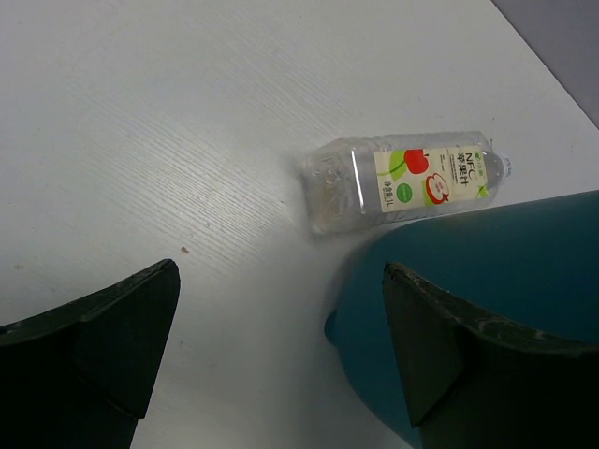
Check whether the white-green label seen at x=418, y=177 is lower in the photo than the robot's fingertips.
No

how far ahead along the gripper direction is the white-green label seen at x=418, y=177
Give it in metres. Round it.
0.15

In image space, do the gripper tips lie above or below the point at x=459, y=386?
Above

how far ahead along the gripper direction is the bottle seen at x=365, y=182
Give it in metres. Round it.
0.14

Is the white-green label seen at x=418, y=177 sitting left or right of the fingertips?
right

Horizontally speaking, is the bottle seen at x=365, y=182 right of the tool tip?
Yes

